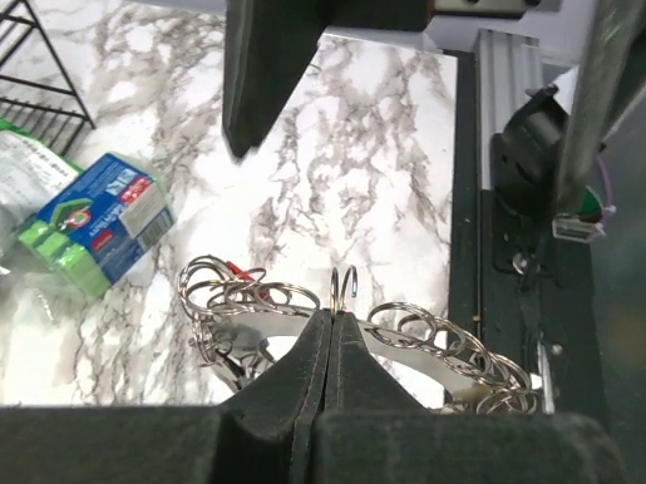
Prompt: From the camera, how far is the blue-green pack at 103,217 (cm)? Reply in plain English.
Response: Approximately 45.4 cm.

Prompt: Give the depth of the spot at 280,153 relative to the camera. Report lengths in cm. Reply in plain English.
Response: It's roughly 59.8 cm from the lens.

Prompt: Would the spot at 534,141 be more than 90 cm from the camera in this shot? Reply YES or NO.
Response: NO

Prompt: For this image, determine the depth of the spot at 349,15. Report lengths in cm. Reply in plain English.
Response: Somewhere near 18.3 cm.

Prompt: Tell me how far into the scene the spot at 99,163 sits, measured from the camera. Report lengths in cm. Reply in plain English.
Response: That's 48.5 cm.

